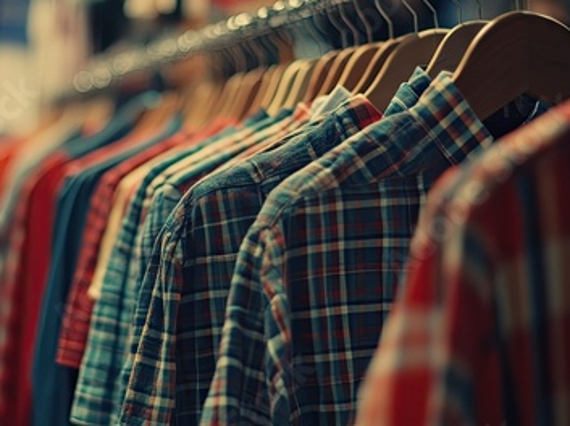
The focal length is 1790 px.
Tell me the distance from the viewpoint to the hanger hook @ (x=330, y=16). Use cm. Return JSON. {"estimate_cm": 345}
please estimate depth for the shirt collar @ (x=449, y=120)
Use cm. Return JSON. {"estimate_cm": 281}
